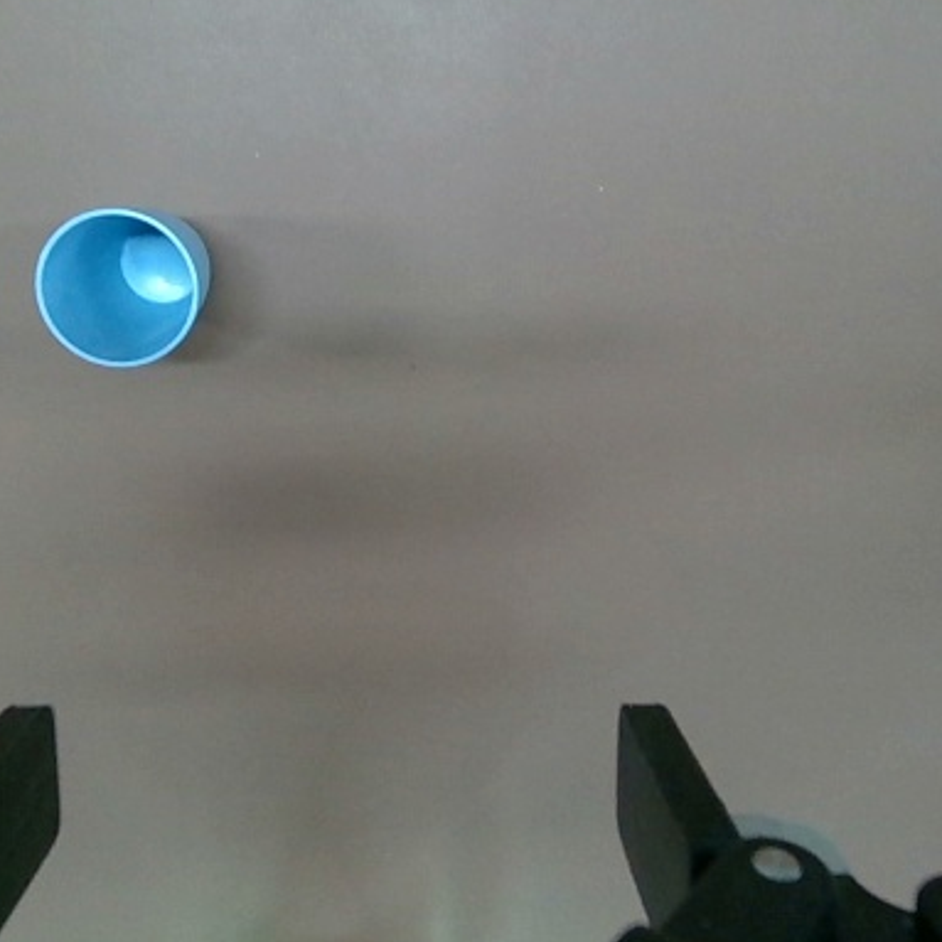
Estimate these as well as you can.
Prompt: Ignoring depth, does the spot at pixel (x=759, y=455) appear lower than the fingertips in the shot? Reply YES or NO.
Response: NO.

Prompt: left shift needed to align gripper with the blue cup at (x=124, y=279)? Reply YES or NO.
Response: YES.

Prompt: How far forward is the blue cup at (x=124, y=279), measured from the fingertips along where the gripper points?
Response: Still 40.5cm.

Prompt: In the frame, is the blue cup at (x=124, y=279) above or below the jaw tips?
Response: The blue cup at (x=124, y=279) appears above the jaw tips in the frame.

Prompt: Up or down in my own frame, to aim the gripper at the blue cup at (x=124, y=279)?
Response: Move up.

